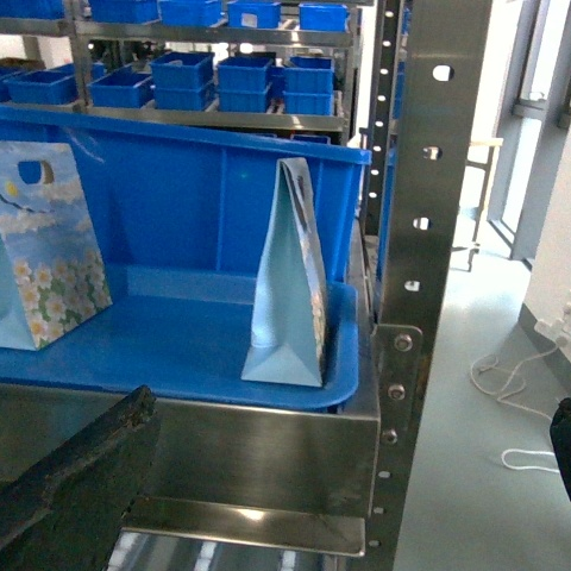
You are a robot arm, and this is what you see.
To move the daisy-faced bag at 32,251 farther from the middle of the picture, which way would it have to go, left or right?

left

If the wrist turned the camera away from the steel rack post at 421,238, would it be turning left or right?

left

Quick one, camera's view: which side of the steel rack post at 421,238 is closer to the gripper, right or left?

left

